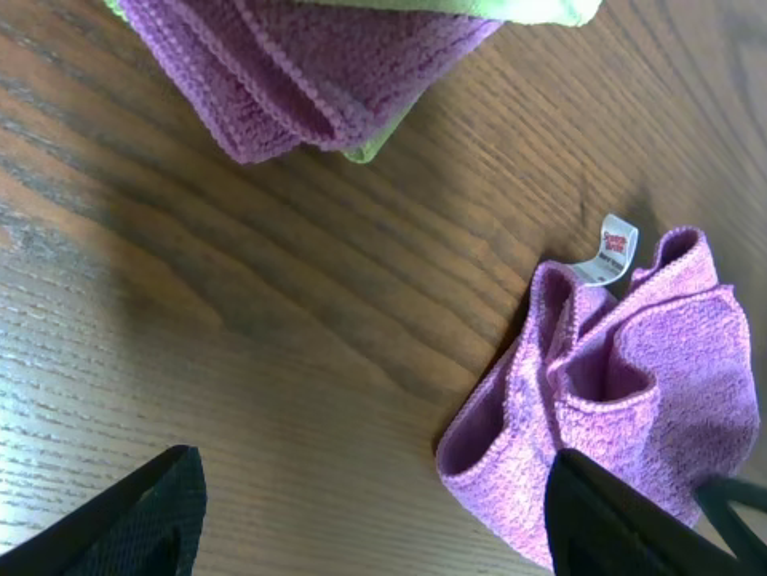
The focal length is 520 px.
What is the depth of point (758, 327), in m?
0.343
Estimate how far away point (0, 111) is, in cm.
13.4
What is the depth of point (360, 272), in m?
0.191
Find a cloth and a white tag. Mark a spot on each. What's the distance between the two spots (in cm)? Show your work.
Cloth: pixel (619, 381), depth: about 22.1 cm
White tag: pixel (598, 271), depth: about 22.3 cm
Offset across the image: about 4.8 cm
Depth offset = 22.3 - 22.1 = 0.2 cm
Distance = sqrt(offset across the image^2 + depth offset^2) = sqrt(4.8^2 + 0.2^2) = 4.8 cm
